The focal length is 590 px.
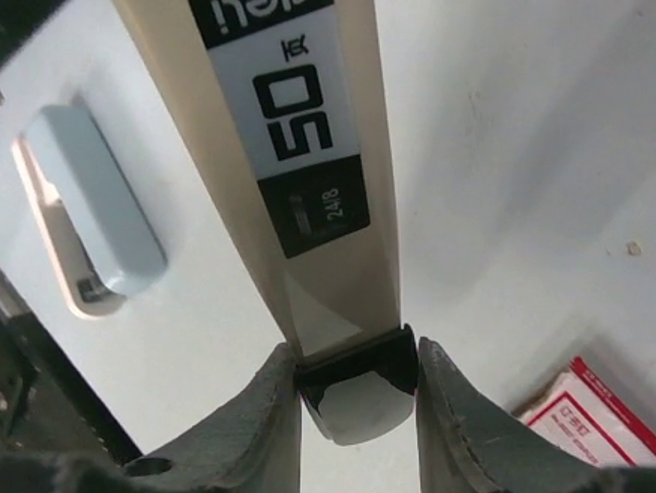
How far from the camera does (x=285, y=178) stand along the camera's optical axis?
0.303 ft

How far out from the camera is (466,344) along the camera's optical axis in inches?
8.04

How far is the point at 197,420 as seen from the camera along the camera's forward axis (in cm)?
30.3

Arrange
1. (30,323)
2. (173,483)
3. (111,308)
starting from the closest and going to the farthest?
1. (173,483)
2. (111,308)
3. (30,323)

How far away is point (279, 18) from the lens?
77 millimetres

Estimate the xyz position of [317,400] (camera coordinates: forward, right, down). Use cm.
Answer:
(13.1, -0.2, 3.5)

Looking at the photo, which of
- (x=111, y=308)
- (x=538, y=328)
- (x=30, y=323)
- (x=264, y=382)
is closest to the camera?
(x=264, y=382)

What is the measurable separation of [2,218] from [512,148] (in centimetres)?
35.2

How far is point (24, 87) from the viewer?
14.47 inches

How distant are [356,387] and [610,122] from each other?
10.9 cm

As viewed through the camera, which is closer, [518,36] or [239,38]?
[239,38]

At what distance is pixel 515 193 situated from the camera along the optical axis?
0.619 ft

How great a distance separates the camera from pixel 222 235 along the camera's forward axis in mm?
276

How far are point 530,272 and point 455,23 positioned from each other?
8.6 cm

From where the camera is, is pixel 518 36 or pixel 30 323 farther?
pixel 30 323

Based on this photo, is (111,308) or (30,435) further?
(30,435)

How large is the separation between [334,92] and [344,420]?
0.082 m

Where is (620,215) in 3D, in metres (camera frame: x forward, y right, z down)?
(0.170, 0.087, -0.009)

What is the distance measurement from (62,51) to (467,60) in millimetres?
245

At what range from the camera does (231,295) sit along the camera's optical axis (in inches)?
10.87

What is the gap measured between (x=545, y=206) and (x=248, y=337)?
14.9cm

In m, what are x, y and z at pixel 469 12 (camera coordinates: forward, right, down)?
(0.193, 0.046, -0.076)

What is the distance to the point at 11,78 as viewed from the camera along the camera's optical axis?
376 mm
